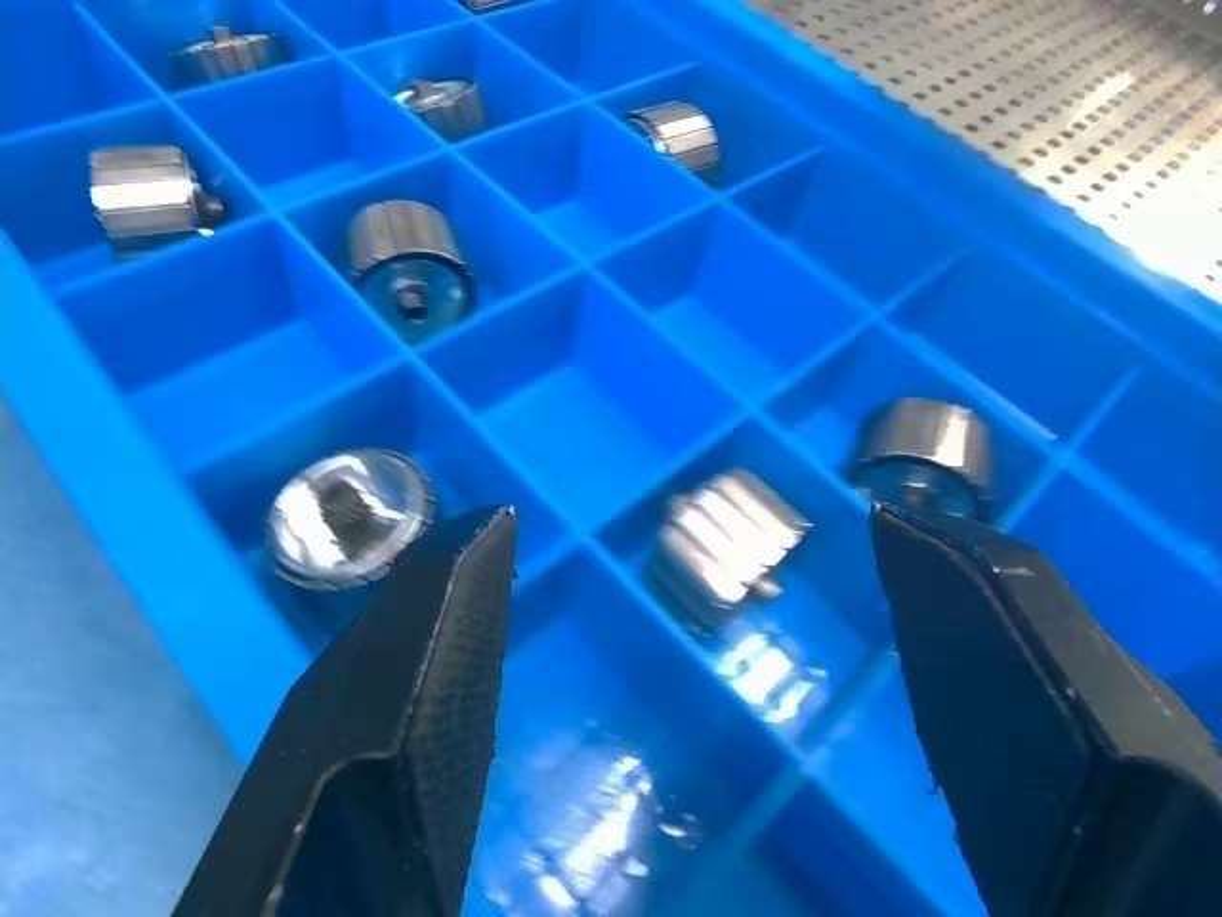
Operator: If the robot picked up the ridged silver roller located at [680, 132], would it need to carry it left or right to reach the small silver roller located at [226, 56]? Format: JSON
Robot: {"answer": "left"}
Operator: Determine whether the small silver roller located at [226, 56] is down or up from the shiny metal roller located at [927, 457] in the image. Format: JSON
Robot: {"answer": "up"}
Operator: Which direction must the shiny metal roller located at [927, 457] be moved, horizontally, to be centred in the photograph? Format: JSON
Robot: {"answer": "left"}
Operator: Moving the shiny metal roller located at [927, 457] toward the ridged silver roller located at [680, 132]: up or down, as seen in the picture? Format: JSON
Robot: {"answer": "up"}
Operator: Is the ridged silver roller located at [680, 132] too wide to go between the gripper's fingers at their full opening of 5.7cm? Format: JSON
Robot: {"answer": false}
